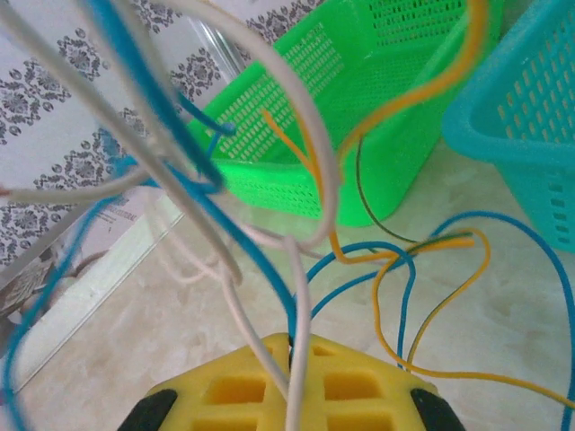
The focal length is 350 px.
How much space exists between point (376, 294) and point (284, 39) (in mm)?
360

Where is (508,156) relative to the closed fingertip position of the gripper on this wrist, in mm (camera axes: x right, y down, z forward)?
(89, -61, 49)

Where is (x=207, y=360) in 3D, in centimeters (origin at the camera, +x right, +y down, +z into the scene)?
(-6.3, 11.2, 27.9)

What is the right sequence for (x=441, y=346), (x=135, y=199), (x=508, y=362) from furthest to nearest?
(x=135, y=199) → (x=441, y=346) → (x=508, y=362)

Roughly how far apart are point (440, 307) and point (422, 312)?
0.44 inches

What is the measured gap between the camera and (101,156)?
0.619 metres

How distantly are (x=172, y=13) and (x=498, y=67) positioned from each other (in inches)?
25.82

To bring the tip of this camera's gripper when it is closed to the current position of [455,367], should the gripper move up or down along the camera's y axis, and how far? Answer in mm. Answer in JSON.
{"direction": "down", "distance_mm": 47}

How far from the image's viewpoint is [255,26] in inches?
25.73

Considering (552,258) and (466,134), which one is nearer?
(466,134)

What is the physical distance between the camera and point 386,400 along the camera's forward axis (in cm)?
6.0

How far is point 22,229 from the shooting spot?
556mm

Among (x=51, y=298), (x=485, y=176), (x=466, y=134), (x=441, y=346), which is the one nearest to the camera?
(x=466, y=134)

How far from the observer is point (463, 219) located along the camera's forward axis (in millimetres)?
259

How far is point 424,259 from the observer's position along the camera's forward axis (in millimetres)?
251

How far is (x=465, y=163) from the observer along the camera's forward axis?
29.6 centimetres

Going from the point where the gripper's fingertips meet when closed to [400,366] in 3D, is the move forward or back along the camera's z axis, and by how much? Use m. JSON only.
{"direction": "forward", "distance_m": 0.115}

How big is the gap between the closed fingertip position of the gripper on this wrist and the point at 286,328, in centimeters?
17.8

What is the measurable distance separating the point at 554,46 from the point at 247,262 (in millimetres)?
279

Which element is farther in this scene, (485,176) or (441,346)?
(485,176)

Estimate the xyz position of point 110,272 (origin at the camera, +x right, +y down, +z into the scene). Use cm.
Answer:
(-20.8, 6.2, 41.1)

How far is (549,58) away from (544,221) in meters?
0.101

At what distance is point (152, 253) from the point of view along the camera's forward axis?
0.434 metres

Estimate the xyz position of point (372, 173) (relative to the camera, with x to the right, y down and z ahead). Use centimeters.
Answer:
(5.7, -3.1, 23.8)

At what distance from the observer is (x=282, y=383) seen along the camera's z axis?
0.065 meters

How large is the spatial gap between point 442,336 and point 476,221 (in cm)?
9.2

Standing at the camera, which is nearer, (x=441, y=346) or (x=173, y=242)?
(x=441, y=346)
